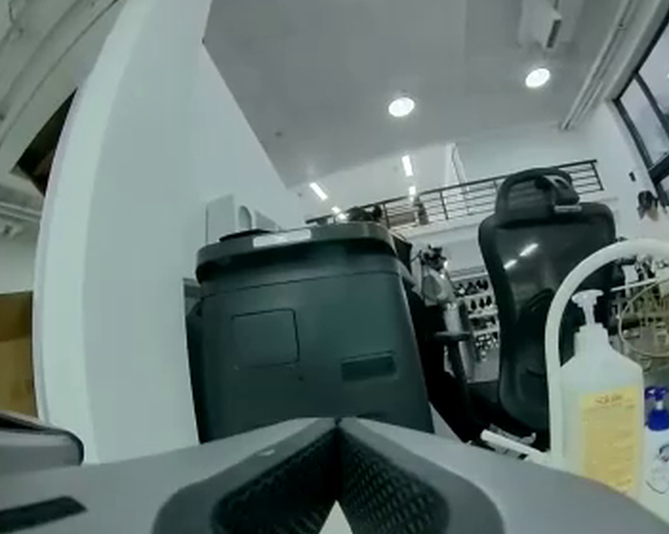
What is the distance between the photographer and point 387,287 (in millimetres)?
665

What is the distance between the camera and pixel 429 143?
5695mm

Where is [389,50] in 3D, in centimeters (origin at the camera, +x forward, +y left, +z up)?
(390.1, -84.6, 342.1)

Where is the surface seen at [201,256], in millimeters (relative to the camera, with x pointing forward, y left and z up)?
(637, 310, 25)

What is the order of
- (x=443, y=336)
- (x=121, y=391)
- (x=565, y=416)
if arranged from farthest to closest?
(x=443, y=336), (x=121, y=391), (x=565, y=416)

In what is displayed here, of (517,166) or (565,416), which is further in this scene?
(517,166)

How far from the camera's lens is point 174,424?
50.3 centimetres

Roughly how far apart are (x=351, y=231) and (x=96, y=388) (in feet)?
1.845

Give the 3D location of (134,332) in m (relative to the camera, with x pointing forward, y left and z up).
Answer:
(0.475, 0.378, -0.121)

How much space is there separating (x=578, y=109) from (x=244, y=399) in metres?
6.839

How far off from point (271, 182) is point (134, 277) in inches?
126.70

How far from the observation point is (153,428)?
0.454 meters

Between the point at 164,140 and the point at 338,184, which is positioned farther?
the point at 338,184

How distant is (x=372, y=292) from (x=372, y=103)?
17.313 ft

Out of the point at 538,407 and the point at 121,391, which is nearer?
the point at 121,391

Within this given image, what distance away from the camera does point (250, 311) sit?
0.644 meters

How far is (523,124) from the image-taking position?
5023 millimetres

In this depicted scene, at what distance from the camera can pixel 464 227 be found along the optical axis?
17.553 ft

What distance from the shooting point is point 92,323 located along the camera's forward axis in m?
0.398

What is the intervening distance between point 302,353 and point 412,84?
209.93 inches

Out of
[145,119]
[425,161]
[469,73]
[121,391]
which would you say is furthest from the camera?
[425,161]

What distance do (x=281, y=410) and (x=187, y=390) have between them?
0.211 m

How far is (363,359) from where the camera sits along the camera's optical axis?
1.993 ft
